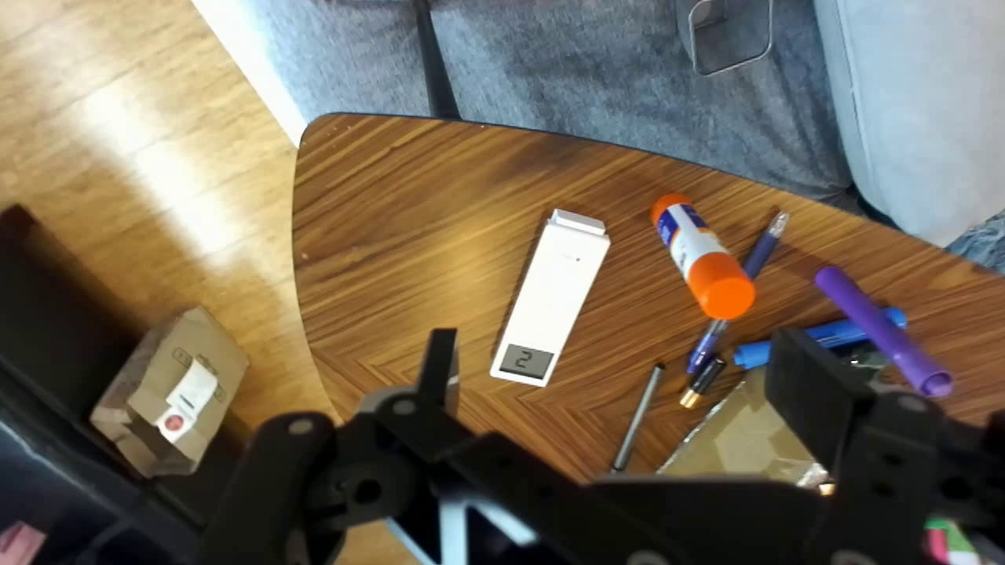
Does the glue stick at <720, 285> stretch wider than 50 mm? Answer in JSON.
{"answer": false}
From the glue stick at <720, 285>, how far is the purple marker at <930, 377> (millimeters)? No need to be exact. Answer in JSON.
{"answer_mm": 136}
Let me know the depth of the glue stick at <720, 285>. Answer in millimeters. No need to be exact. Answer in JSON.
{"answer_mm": 282}
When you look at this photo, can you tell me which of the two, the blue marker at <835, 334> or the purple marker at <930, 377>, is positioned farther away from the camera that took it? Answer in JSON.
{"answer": "blue marker"}
